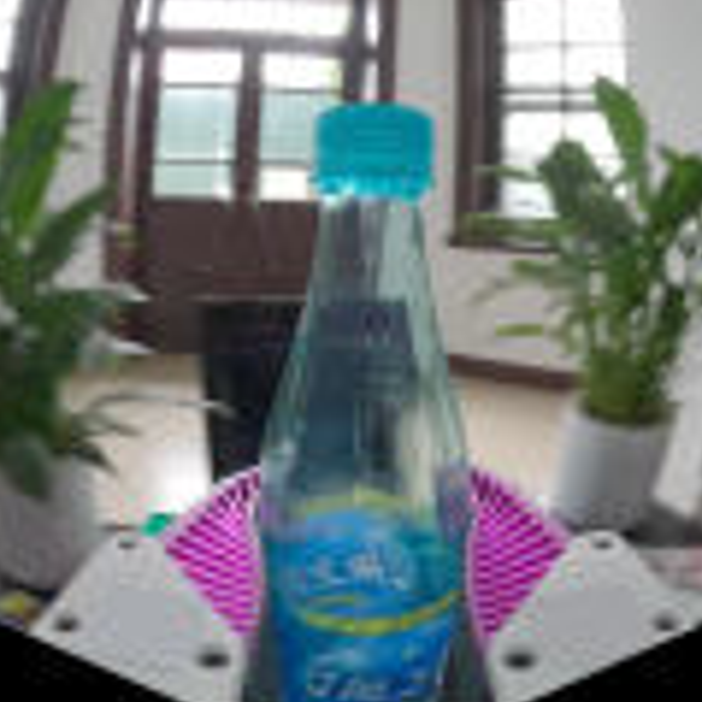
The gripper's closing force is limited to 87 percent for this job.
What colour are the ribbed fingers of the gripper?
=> The ribbed fingers are magenta.
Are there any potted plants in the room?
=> Yes, there are.
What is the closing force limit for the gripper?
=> The closing force limit is 87 percent.
Distance, the spot at (693,356) to the spot at (50,510)? In feet, please.
=> 4.4 ft
Say the depth of the doorway seen at (262,85). In feet, please.
=> 10.7 ft
camera to the spot at (610,8) distance pls
In feet, please.
=> 7.8 ft
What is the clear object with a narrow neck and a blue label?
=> It is a plastic drink bottle.
I want to know how far the spot at (693,138) is from the camera. In feet, please.
=> 3.4 ft
